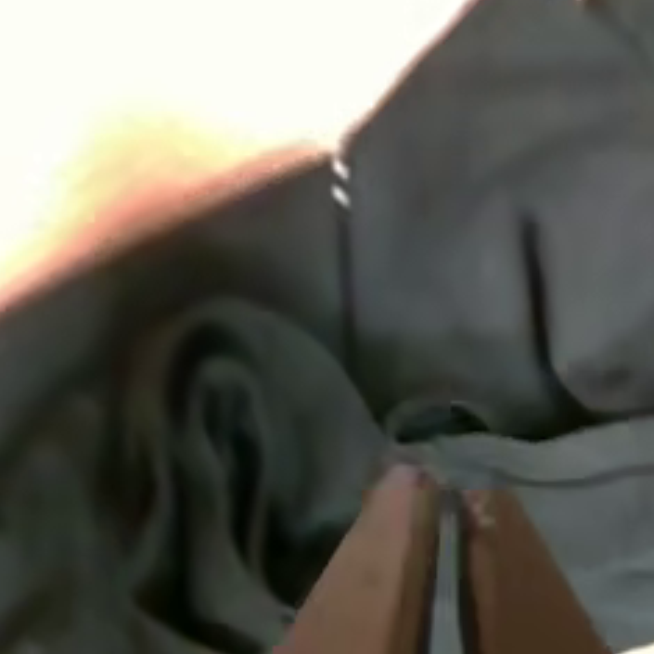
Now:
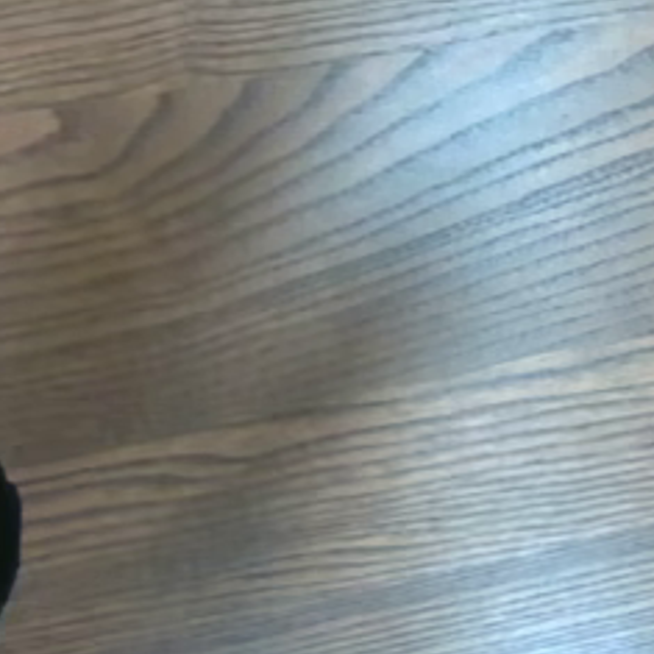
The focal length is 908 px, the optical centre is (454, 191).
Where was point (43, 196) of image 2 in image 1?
out of view
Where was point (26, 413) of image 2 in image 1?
out of view
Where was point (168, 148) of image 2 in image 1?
out of view
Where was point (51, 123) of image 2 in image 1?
out of view
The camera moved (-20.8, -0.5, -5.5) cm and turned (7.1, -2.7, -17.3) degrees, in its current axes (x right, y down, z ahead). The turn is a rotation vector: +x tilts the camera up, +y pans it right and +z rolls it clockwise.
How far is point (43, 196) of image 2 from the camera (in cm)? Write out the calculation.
In image 1: out of view, so can't triangulate
Estimated depth ≈ 31.5 cm
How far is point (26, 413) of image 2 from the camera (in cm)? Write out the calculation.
In image 1: out of view, so can't triangulate
Estimated depth ≈ 31.5 cm
